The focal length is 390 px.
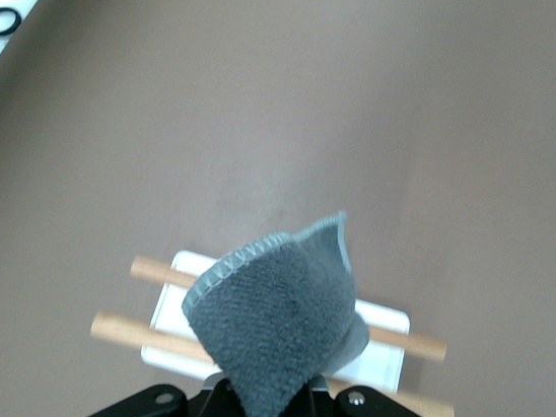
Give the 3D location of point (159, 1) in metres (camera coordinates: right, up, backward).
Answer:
(-0.142, 0.250, -0.477)

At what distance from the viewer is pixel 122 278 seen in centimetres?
39.1

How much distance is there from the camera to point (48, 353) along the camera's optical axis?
0.372 meters

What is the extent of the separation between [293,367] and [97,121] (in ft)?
1.325

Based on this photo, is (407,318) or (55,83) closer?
(407,318)

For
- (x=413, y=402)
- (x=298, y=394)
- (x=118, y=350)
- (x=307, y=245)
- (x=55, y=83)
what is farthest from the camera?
(x=55, y=83)

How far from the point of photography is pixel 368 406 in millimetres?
105

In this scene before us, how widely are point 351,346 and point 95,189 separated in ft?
1.118

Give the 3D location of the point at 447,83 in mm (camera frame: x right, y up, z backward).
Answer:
(201, 147, -453)

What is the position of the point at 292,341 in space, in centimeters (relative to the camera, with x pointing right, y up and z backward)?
(0.4, -3.9, -11.5)

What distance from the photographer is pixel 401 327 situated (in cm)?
37.5

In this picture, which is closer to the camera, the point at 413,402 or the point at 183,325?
the point at 413,402

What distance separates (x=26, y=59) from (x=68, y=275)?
0.254 metres

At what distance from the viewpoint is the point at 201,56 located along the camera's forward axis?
1.500 feet

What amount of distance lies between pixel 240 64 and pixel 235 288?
390mm

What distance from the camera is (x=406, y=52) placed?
18.23 inches

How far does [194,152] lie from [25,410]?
28.3 cm

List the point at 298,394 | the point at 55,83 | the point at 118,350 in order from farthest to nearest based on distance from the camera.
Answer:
the point at 55,83 → the point at 118,350 → the point at 298,394

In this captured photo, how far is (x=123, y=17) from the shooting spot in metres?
0.470

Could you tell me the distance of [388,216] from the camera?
409 mm

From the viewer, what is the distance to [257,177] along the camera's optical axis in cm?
41.9
